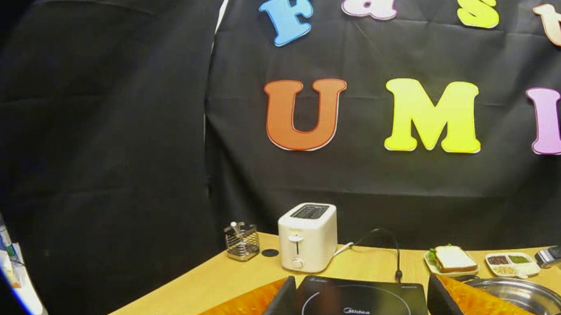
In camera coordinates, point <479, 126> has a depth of 682 mm.
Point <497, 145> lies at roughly 643 mm from the camera.
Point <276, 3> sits 982 mm from the camera.
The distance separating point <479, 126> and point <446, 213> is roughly 369 mm.
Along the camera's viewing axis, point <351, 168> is 858 mm out.
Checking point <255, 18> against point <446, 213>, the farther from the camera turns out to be point <255, 18>.
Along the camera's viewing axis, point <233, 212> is 1017 mm out.
